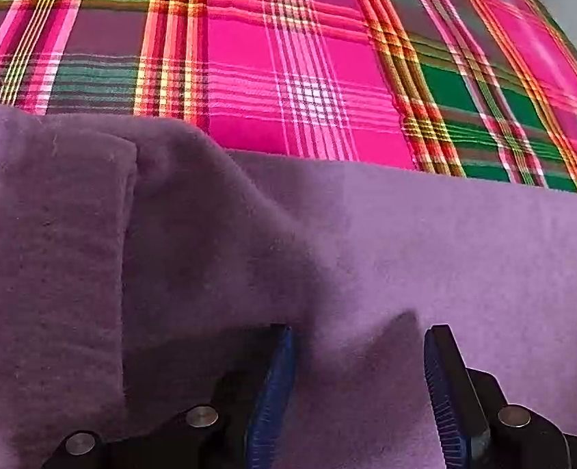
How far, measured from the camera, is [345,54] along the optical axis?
208 millimetres

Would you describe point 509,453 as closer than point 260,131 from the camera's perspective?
Yes

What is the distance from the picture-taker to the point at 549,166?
235 mm

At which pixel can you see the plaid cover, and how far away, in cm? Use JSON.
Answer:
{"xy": [266, 31], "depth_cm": 19.7}

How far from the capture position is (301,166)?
14.7 cm

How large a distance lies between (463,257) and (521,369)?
56 millimetres

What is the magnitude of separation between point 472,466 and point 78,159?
0.390ft

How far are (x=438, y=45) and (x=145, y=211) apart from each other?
0.748 feet

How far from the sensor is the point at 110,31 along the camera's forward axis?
0.16m

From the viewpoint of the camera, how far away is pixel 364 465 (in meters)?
0.12

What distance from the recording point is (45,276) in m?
0.10

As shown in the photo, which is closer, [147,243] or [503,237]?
[147,243]

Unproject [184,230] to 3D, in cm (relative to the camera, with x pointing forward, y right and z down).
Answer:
(12.0, -3.0, -0.1)

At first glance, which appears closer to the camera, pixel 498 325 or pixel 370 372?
pixel 370 372

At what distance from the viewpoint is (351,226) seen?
0.15 m

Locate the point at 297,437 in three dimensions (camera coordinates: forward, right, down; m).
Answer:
(0.114, 0.001, 0.059)

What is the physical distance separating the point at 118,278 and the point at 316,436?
0.236 ft

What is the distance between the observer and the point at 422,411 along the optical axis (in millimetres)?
129
